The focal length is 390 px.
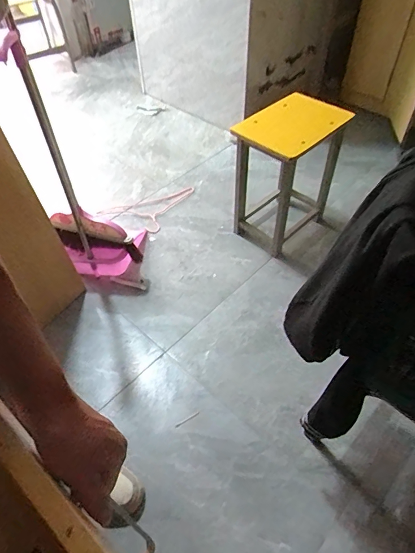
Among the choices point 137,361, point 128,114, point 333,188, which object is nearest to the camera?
point 137,361

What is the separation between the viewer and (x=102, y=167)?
5.712 ft

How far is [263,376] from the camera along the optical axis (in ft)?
3.643

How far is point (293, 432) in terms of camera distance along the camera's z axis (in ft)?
3.210

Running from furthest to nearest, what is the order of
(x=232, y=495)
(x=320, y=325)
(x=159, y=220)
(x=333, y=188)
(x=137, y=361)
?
(x=333, y=188) → (x=159, y=220) → (x=137, y=361) → (x=232, y=495) → (x=320, y=325)

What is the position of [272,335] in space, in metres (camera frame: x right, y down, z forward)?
(0.189, 0.173, 1.143)

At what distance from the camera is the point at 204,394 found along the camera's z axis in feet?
3.410

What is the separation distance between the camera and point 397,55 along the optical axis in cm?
153.4

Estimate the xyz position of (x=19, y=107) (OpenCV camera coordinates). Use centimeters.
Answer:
(-42.3, -38.0, 88.0)

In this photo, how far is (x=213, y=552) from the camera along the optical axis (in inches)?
32.24

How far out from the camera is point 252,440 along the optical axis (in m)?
0.948

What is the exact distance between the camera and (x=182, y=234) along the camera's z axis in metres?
1.415

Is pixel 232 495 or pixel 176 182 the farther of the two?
pixel 176 182

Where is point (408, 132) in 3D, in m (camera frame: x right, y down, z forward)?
(0.906, -0.648, 1.761)

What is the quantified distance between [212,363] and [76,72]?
198.9 centimetres

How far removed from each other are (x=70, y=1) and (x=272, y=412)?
7.662ft

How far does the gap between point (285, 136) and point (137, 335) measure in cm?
71.4

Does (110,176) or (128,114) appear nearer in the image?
(110,176)

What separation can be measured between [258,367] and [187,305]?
285mm

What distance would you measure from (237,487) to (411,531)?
37.6 cm

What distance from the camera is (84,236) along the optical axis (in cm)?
118.0

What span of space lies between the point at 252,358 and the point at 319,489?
0.372 meters

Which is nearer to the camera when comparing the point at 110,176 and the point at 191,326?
the point at 191,326
